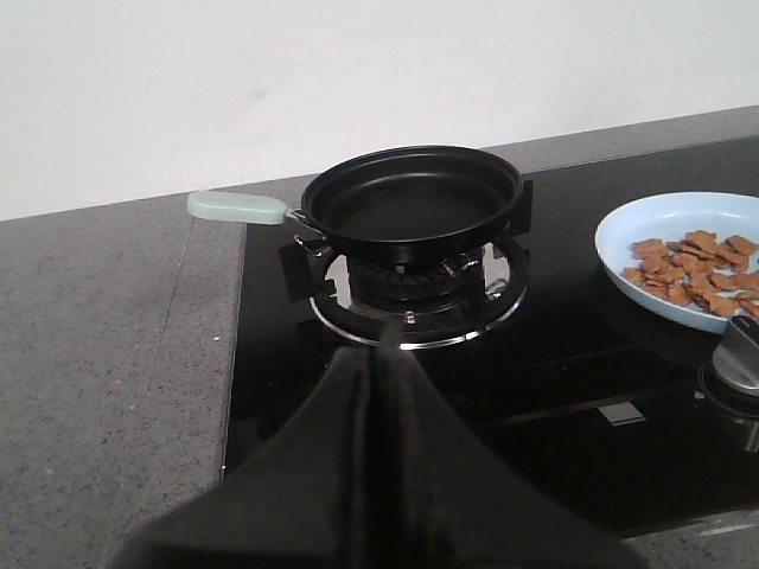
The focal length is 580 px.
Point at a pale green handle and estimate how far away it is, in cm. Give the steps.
Location: (219, 206)
Opposite edges: (187, 202), (285, 212)
Apparent span = sqrt((285 - 187)**2 + (212 - 202)**2) = 99 px
Physical span ~ 6.3 cm
Distance from the camera = focal length * physical span / apparent span = 580 * 6.3 / 99 = 36.9 cm
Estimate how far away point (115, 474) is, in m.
0.35
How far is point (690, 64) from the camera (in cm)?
71.9
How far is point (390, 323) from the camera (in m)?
0.42
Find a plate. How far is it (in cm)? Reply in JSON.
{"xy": [665, 216], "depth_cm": 51.1}
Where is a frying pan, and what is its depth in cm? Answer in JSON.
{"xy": [412, 206], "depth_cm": 47.6}
